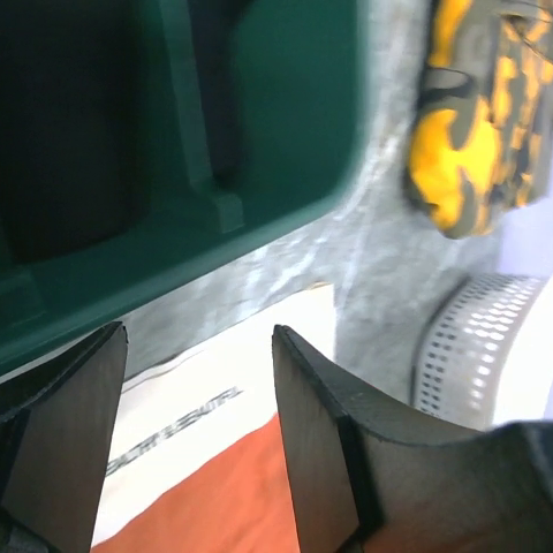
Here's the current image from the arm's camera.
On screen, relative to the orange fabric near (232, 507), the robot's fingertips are higher.
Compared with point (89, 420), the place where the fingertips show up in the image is higher.
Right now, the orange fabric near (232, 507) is 200 millimetres from the gripper tips.
